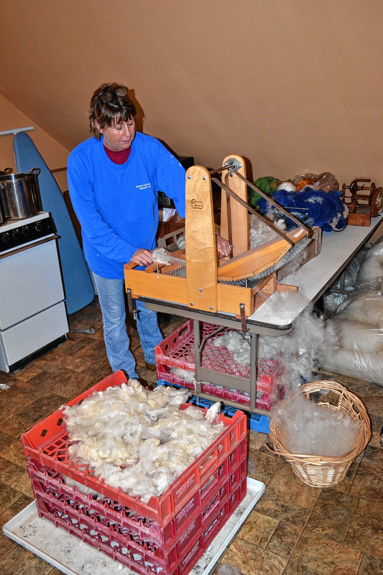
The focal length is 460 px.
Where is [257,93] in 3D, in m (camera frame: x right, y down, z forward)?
(0.39, -1.14, 2.71)

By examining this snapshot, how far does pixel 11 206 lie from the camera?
2.83 m

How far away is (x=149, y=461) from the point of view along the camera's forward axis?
1603mm

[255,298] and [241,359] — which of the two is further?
[241,359]

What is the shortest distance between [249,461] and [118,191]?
1421mm

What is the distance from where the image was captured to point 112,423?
175 cm

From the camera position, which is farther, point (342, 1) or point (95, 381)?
point (95, 381)

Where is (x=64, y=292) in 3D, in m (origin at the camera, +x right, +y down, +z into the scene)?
(-0.93, 0.04, 3.35)

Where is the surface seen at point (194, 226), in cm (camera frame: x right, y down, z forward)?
(1, -23, 177)

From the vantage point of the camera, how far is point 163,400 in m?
1.92

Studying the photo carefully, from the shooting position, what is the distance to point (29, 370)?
300cm

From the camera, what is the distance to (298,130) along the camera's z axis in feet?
9.59

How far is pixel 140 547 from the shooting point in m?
1.49

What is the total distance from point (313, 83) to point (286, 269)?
108cm

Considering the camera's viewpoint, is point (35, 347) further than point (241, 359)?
Yes

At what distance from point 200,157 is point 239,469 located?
2590 millimetres

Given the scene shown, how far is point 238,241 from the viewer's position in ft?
7.33

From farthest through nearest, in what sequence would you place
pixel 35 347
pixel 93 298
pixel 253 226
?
pixel 93 298 → pixel 35 347 → pixel 253 226

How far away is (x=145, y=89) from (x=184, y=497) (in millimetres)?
2536

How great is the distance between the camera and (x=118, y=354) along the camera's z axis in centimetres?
262

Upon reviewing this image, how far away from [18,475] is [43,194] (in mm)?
1986

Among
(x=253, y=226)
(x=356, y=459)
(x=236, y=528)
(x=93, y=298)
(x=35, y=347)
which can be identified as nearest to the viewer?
(x=236, y=528)

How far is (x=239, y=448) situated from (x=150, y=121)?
99.5 inches
